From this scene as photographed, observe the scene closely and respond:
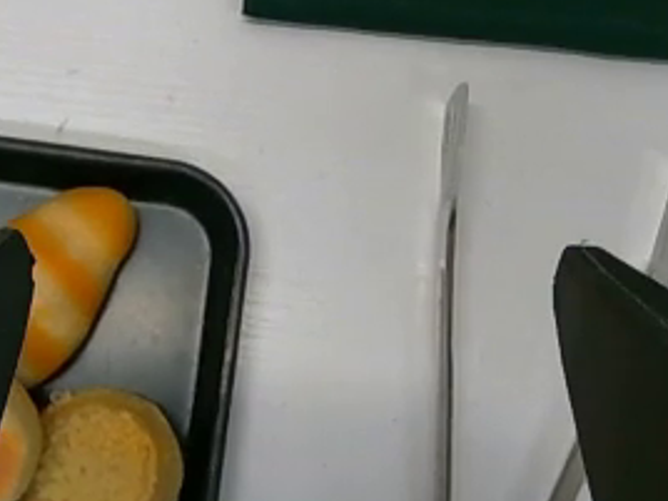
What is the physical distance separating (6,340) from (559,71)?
1.238 feet

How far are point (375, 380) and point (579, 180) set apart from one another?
13.6 centimetres

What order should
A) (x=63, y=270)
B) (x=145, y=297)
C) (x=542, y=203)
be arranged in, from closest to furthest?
1. (x=63, y=270)
2. (x=145, y=297)
3. (x=542, y=203)

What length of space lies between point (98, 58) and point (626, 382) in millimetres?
370

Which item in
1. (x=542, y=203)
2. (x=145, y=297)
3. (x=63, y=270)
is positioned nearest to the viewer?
(x=63, y=270)

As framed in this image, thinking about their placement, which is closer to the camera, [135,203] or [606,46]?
[135,203]

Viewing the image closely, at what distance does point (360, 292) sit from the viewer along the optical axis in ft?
1.467

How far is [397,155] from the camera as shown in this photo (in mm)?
457

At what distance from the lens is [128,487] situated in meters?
0.388

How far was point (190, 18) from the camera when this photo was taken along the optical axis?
45.1cm

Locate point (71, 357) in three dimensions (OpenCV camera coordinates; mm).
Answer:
(-113, 45, 427)

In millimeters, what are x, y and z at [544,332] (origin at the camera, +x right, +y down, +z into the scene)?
(97, 37, 457)

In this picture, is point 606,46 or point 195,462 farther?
point 606,46

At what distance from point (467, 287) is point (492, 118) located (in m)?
0.082

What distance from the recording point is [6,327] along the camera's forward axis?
14.5 cm

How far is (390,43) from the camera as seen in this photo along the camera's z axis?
1.516 feet

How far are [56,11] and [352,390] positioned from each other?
219mm

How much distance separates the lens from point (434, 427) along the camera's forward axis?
445mm

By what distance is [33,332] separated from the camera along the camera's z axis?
394 mm

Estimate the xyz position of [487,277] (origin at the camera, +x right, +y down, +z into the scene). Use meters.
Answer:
(0.071, 0.012, 0.456)

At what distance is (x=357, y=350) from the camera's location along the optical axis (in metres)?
0.444

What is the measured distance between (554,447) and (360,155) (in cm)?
15.8

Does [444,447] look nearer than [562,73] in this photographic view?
Yes
